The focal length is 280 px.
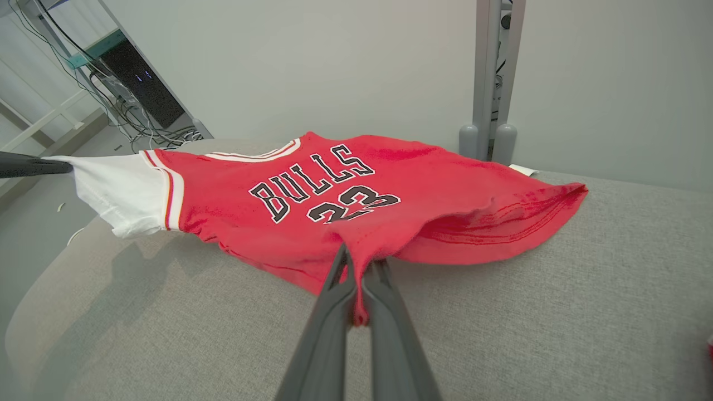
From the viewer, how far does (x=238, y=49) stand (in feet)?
2.205

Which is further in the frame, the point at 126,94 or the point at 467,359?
the point at 126,94

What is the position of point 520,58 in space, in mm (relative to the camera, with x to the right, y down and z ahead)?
(271, -270, 439)

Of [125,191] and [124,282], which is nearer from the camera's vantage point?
[125,191]

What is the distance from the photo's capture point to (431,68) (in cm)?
50.8

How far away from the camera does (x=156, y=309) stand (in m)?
0.310

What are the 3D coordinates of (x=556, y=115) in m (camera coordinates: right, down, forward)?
(0.360, -0.192, 0.479)

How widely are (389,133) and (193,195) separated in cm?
49.9

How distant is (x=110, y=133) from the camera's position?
1.748 meters

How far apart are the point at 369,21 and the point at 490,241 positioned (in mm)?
467

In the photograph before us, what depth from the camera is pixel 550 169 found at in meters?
0.564

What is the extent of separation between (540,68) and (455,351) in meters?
0.478

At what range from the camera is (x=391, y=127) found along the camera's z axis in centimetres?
65.2

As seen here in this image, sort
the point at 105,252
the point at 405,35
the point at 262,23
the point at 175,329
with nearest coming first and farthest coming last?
the point at 175,329 < the point at 105,252 < the point at 405,35 < the point at 262,23

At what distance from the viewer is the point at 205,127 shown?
1.023 meters

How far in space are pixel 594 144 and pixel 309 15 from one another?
0.589m

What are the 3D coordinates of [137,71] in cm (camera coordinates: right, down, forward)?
(-109.1, -76.1, 133.4)

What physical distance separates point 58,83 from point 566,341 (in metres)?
2.783

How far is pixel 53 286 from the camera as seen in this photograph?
1.352 feet

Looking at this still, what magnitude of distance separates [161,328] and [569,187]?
0.441 m

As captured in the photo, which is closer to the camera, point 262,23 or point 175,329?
point 175,329

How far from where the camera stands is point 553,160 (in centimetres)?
54.6

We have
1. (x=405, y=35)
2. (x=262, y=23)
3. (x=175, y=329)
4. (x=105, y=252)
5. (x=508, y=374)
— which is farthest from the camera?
(x=262, y=23)
